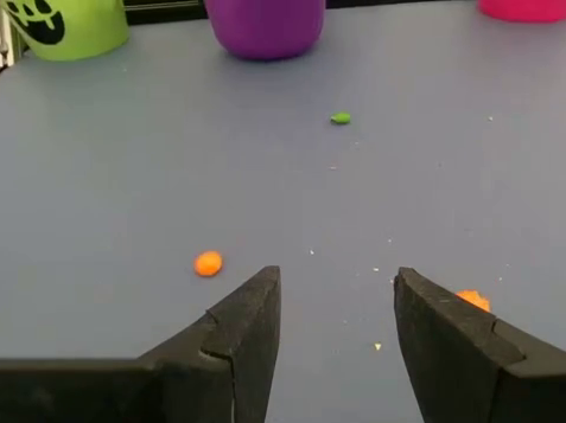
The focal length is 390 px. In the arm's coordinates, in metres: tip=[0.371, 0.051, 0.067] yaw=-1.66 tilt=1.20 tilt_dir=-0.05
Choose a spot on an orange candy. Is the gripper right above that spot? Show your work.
Orange candy: at (209, 262)
Spot straight below the gripper: (348, 391)
Offset right in the image ≈ -0.068 m
Offset up in the image ≈ 0.066 m
Image right, in the arm's axes = (cos(yaw), sin(yaw)) = (cos(-1.66), sin(-1.66)) = (-0.089, -0.996)
Image up, in the arm's axes = (-sin(yaw), cos(yaw)) = (0.996, -0.089)
Move = offset right * image right + offset up * image up = -0.068 * (-0.089, -0.996) + 0.066 * (0.996, -0.089) = (0.072, 0.062) m
Target = tip + move = (0.371, 0.051) + (0.072, 0.062) = (0.443, 0.113) m
Distance to move = sqrt(0.072^2 + 0.062^2) = 0.095 m
Lined up (within 0.02 m)? 0.095 >= 0.02, so no
